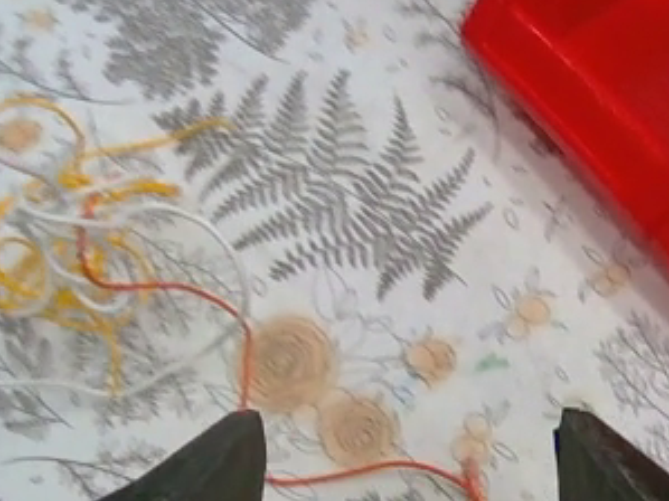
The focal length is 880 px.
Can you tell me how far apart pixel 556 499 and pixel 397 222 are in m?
0.129

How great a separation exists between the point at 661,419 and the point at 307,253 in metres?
0.153

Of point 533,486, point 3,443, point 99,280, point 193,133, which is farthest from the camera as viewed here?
point 193,133

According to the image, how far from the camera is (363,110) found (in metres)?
0.393

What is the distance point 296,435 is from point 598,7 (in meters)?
0.228

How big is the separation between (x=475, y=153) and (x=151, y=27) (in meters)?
0.172

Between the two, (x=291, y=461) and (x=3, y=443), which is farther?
(x=3, y=443)

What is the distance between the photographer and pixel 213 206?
38.3cm

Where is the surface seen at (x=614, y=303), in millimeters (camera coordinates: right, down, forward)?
(108, 20, 330)

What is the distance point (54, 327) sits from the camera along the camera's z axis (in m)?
0.369

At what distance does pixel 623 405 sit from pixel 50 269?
0.790 feet

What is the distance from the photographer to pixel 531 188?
0.360 meters

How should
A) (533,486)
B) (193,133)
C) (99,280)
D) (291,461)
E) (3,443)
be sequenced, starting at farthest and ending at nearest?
1. (193,133)
2. (99,280)
3. (3,443)
4. (291,461)
5. (533,486)

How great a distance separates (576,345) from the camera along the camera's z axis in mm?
325

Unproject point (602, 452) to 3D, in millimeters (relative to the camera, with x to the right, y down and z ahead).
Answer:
(37, 28, 116)

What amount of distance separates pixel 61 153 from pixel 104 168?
0.077ft

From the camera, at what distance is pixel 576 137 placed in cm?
32.9

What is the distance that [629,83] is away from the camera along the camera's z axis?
37.2cm

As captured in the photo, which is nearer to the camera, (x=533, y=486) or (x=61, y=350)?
(x=533, y=486)

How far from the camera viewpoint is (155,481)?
0.109 meters

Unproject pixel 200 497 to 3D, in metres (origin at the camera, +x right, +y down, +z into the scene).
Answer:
(-0.016, 0.030, 0.107)

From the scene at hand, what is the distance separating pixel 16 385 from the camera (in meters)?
0.360
